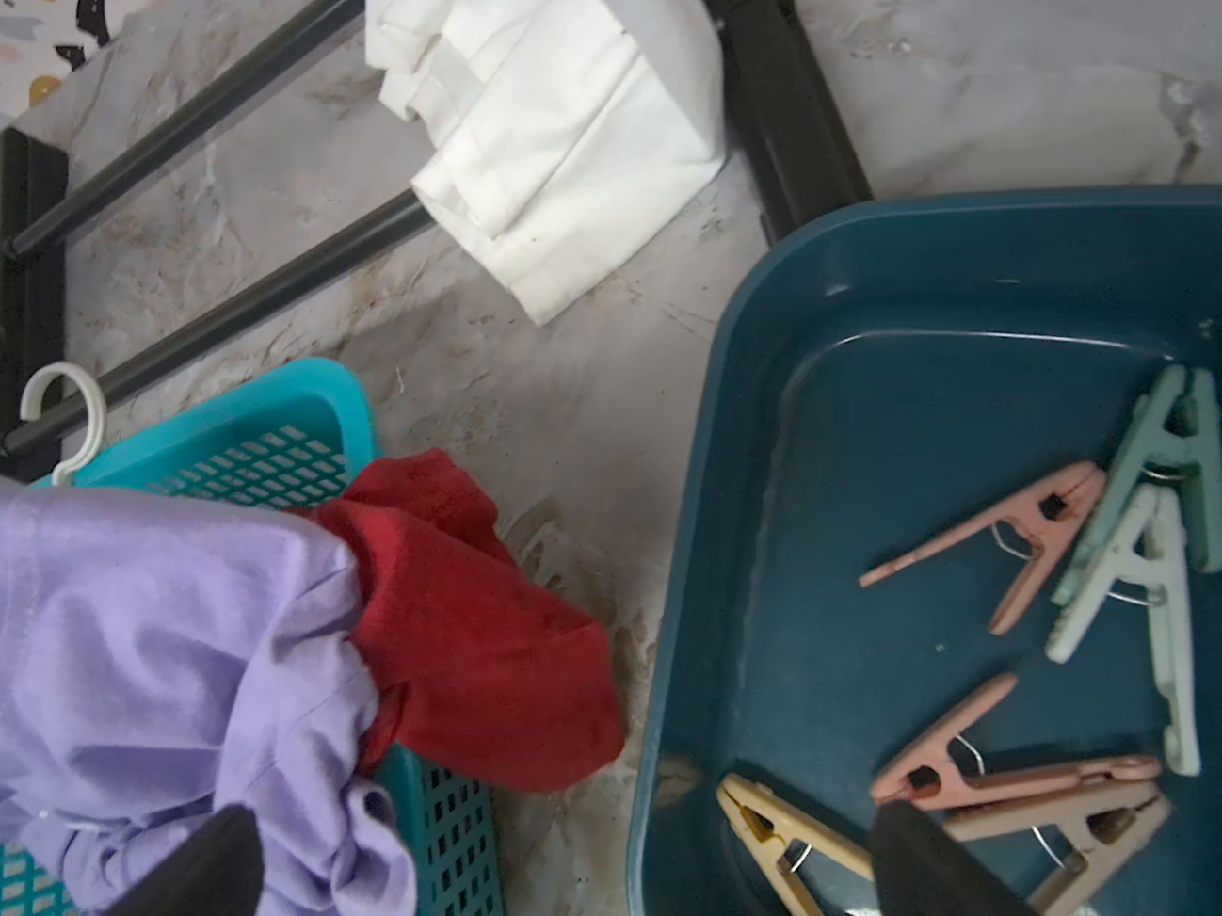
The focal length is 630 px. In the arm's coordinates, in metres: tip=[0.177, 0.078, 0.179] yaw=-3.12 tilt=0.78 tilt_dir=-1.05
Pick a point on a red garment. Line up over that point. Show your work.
Red garment: pixel (480, 629)
Where the gripper would land: (758, 704)
Gap right in the image ≈ -0.060 m
Gap up in the image ≈ 0.026 m
Image right, in the arm's axes = (cos(yaw), sin(yaw)) = (cos(-3.12), sin(-3.12)) = (-1.000, -0.022)
Image up, in the arm's axes = (-sin(yaw), cos(yaw)) = (0.022, -1.000)
Move = gap right · image right + gap up · image up = -0.060 · (-1.000, -0.022) + 0.026 · (0.022, -1.000) = (0.061, -0.025) m
Goal = tip + move = (0.177, 0.078) + (0.061, -0.025) = (0.238, 0.053) m
Distance to move = √(0.061² + (-0.025)²) = 0.066 m
Already lined up (within 0.02 m)? 0.066 ≥ 0.02, so no
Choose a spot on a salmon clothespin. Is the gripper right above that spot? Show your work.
Salmon clothespin: pixel (938, 740)
Where the gripper would land: (758, 704)
Gap right in the image ≈ 0.059 m
Gap up in the image ≈ -0.006 m
Image right, in the arm's axes = (cos(yaw), sin(yaw)) = (cos(-3.12), sin(-3.12)) = (-1.000, -0.022)
Image up, in the arm's axes = (-sin(yaw), cos(yaw)) = (0.022, -1.000)
Move = gap right · image right + gap up · image up = 0.059 · (-1.000, -0.022) + (-0.006) · (0.022, -1.000) = (-0.059, 0.005) m
Goal = tip + move = (0.177, 0.078) + (-0.059, 0.005) = (0.118, 0.083) m
Distance to move = √((-0.059)² + 0.005²) = 0.059 m
Lined up (within 0.02 m)? 0.059 ≥ 0.02, so no
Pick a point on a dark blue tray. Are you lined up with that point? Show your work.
Dark blue tray: pixel (949, 246)
Where the gripper would land: (758, 704)
Gap right in the image ≈ 0.074 m
Gap up in the image ≈ 0.136 m
Image right, in the arm's axes = (cos(yaw), sin(yaw)) = (cos(-3.12), sin(-3.12)) = (-1.000, -0.022)
Image up, in the arm's axes = (-sin(yaw), cos(yaw)) = (0.022, -1.000)
Move = gap right · image right + gap up · image up = 0.074 · (-1.000, -0.022) + 0.136 · (0.022, -1.000) = (-0.071, -0.138) m
Goal = tip + move = (0.177, 0.078) + (-0.071, -0.138) = (0.106, -0.060) m
Distance to move = √((-0.071)² + (-0.138)²) = 0.155 m
Lined up (within 0.02 m)? 0.155 ≥ 0.02, so no
